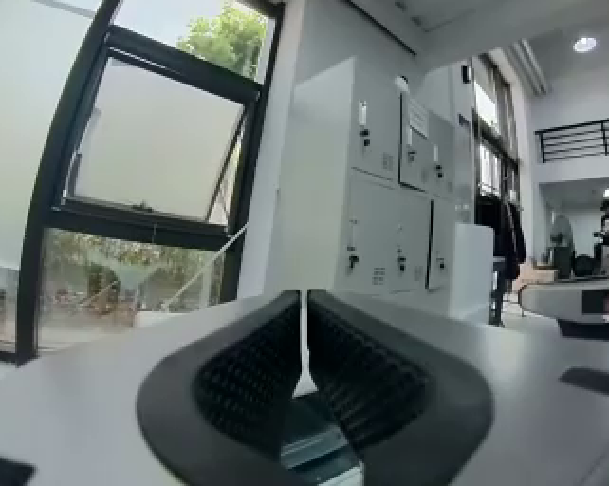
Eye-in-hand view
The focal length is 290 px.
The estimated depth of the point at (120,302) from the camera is 4.3 ft.
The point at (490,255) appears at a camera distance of 5.7 ft.
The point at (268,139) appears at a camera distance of 4.7 ft.
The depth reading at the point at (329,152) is 3.4 ft.
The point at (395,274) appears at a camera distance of 3.9 ft.
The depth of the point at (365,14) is 5.3 ft.
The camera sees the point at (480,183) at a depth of 12.1 ft.
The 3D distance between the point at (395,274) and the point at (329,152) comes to 1.9 ft.
